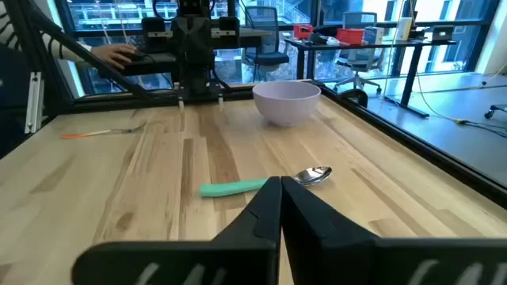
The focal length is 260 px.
Relative to the camera, the bowl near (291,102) sits at a depth of 51.6cm.
Compared with the jaws, the bowl is off to the right.
